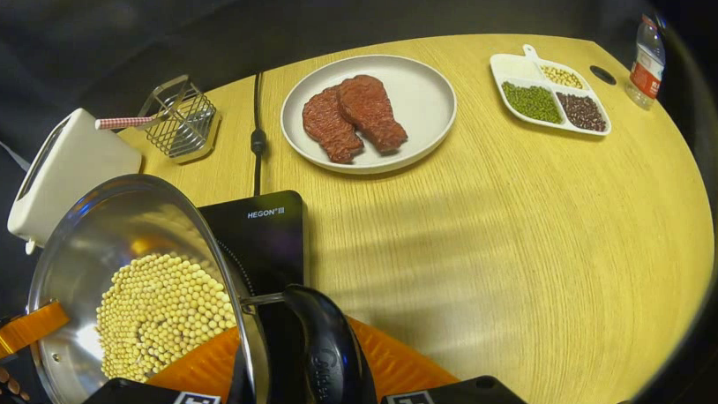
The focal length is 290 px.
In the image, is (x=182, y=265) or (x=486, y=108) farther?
(x=486, y=108)

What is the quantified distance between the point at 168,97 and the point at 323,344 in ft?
1.38

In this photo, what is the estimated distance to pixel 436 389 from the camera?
7.0cm

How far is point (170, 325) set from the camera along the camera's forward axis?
0.16m

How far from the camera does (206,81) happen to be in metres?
0.42

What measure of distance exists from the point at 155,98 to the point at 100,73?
0.24 metres

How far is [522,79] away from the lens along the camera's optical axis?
0.29 metres

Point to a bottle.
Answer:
(647, 61)

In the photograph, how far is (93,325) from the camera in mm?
157

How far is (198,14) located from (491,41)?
1.586 ft

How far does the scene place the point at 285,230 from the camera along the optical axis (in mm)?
206

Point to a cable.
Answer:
(257,136)

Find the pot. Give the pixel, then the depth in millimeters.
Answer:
(123,250), 186 millimeters

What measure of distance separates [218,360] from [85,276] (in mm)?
216

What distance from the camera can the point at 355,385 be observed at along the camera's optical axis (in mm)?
83

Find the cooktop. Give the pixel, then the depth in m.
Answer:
(268, 233), 0.205 m

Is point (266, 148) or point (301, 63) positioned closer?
point (266, 148)

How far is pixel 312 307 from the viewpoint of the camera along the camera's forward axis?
105 mm

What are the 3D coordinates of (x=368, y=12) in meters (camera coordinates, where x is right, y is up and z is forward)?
(0.034, 0.340, 0.360)

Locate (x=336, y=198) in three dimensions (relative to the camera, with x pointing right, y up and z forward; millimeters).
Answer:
(-22, 3, 277)

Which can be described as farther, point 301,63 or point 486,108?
point 301,63
